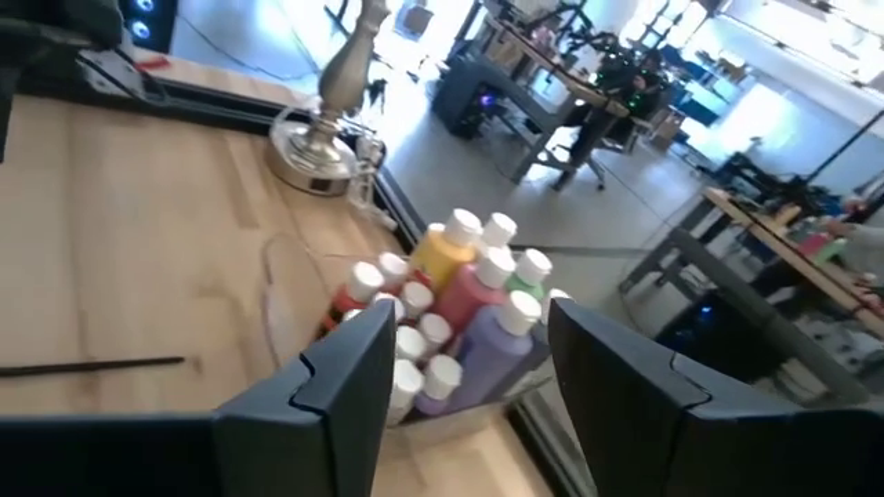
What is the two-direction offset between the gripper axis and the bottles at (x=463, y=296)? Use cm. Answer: 0.8 cm right, 11.7 cm down.
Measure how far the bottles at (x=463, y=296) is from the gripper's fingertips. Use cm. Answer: Roughly 26.8 cm.
